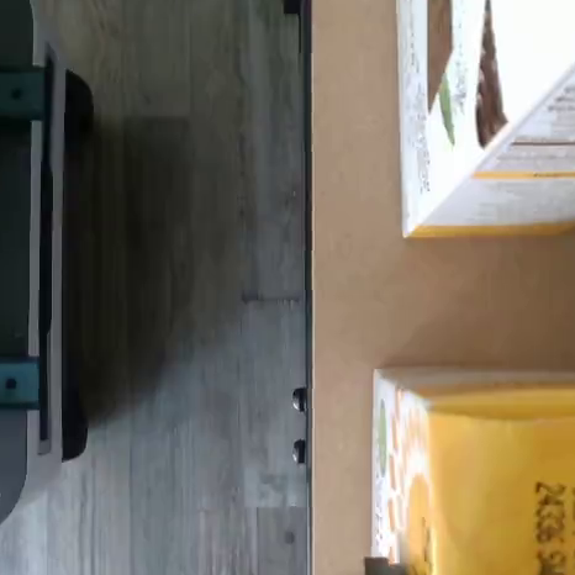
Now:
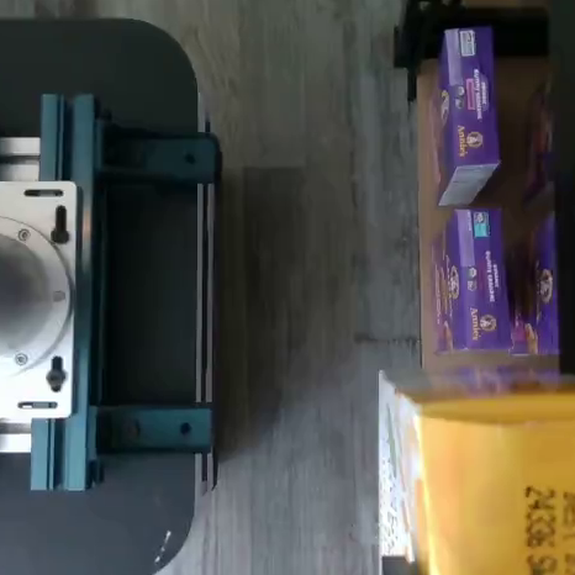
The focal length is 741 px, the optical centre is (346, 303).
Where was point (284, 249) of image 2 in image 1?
[167, 204]
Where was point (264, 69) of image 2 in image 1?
[146, 12]
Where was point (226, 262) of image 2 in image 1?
[105, 216]
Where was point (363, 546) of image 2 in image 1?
[246, 508]
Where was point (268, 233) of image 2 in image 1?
[150, 186]
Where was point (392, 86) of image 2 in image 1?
[283, 33]
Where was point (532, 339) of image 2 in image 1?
hidden
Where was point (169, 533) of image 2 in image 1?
out of view
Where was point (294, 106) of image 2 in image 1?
[178, 52]
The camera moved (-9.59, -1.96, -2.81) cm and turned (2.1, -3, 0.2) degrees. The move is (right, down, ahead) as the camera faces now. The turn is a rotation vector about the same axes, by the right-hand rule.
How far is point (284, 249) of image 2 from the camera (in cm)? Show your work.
In image 1: (167, 204)
Lens distortion: small
With the camera's turn undone = (167, 204) rotated by (-2.1, 3, -0.2) degrees = (208, 233)
Disparity in x = 208 - 284 = -76 px
Pixels from centre = 208 - 346 = -138 px
Depth = (focal length * move right - pixels from centre * move ahead) / disparity = (741 * (-9.59) - (-138) * (-2.81)) / (-76) = (-7106.19 - 387.78) / (-76) = -7493.97 / (-76) = 98.6 cm
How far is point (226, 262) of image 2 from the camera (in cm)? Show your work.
In image 1: (105, 216)
Lens distortion: small
With the camera's turn undone = (105, 216) rotated by (-2.1, 3, -0.2) degrees = (148, 245)
Disparity in x = 148 - 226 = -78 px
Pixels from centre = 148 - 346 = -198 px
Depth = (focal length * move right - pixels from centre * move ahead) / disparity = (741 * (-9.59) - (-198) * (-2.81)) / (-78) = (-7106.19 - 556.38) / (-78) = -7662.57 / (-78) = 98.2 cm
